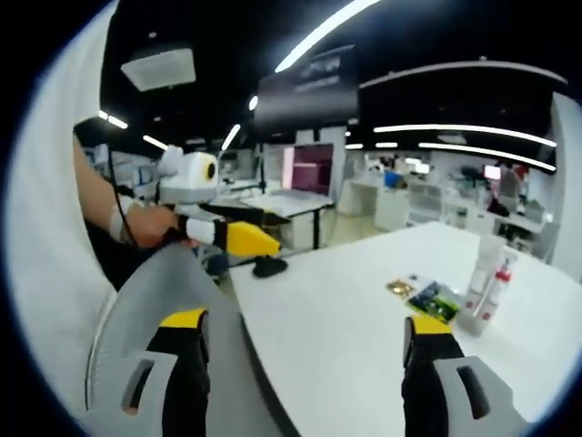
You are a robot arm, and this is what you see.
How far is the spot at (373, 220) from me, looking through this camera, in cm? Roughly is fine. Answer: 344 cm.
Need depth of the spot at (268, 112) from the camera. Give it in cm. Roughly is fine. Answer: 80 cm.
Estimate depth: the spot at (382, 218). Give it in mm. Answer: 2842 mm.
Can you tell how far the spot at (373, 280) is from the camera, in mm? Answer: 454 mm.
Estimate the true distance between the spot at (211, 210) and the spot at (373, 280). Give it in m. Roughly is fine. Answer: 0.40 m.
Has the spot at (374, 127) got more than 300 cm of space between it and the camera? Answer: Yes.
